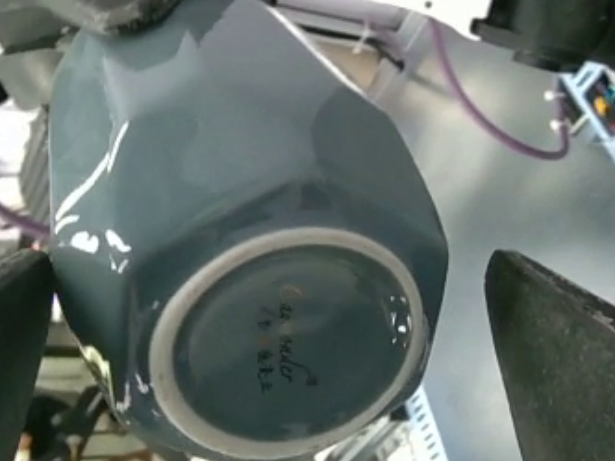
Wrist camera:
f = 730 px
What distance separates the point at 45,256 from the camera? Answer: The camera is 0.142 meters from the point at 45,256.
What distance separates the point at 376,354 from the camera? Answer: The camera is 0.127 meters from the point at 376,354.
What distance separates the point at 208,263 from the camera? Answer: The camera is 0.110 meters from the point at 208,263.
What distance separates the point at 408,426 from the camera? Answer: The camera is 0.825 meters from the point at 408,426.
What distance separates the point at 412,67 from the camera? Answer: The camera is 0.868 meters from the point at 412,67.
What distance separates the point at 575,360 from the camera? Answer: The camera is 0.108 meters from the point at 575,360.
